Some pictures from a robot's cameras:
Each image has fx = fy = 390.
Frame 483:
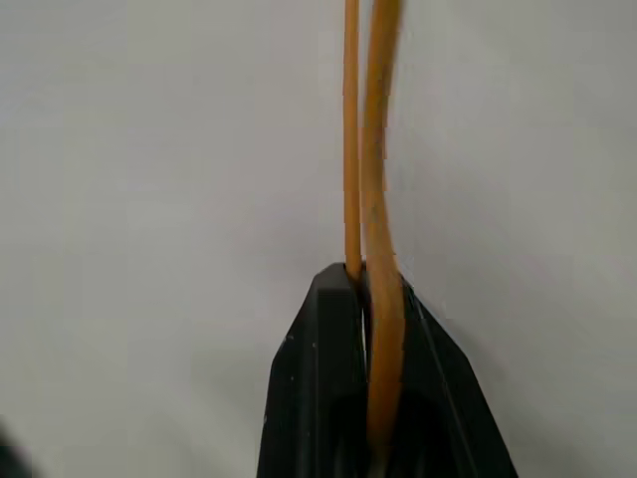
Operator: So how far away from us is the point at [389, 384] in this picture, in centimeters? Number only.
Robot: 6.1
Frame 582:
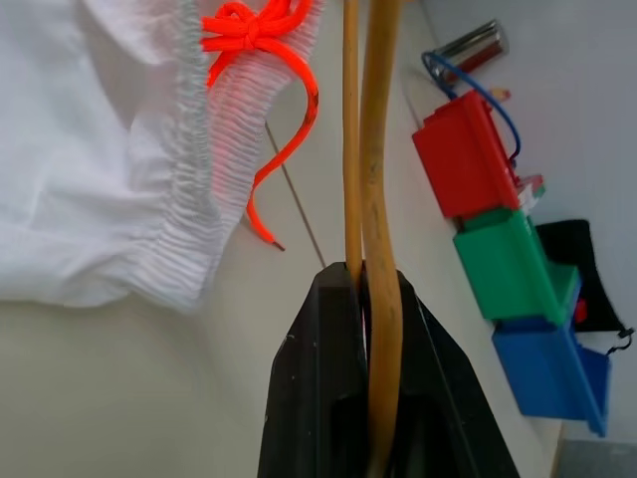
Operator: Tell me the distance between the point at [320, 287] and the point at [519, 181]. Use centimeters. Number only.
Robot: 48.5
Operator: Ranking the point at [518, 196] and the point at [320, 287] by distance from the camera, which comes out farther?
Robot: point at [518, 196]
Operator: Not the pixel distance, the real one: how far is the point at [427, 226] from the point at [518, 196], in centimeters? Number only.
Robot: 9.2
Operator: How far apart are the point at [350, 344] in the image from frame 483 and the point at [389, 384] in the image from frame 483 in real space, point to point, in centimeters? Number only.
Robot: 0.9
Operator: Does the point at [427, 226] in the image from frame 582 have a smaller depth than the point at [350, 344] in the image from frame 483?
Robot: No
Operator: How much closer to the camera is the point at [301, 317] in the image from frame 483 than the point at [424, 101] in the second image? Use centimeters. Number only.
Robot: 41.3
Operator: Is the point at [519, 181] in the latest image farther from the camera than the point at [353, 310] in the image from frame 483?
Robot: Yes
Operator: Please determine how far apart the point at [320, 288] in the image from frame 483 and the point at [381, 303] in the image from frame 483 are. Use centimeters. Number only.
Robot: 1.2
